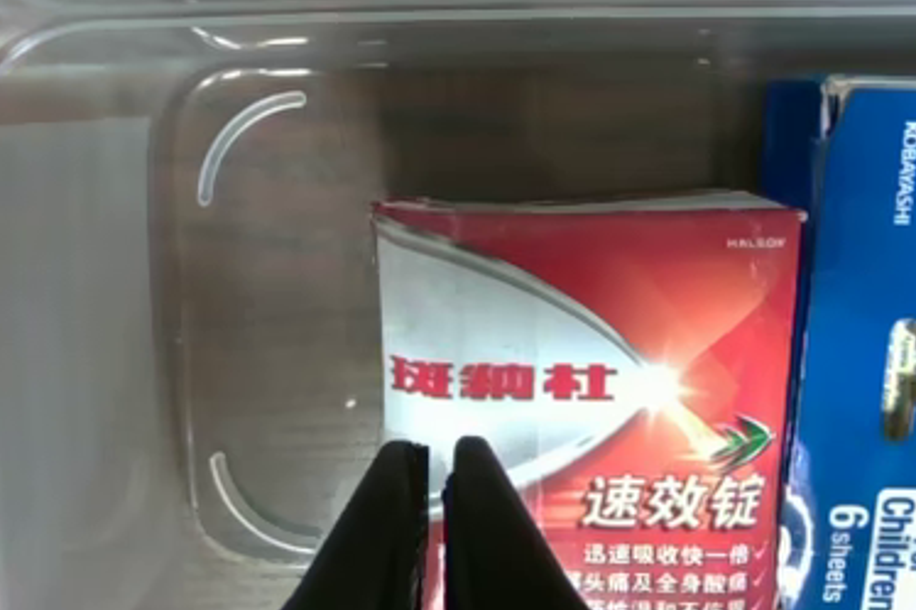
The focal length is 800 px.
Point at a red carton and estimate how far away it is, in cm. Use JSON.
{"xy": [586, 319], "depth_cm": 12.3}
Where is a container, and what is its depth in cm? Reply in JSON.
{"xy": [30, 133], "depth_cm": 16.3}
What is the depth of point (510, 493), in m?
0.078
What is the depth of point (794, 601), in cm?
13.7
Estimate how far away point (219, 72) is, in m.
0.163
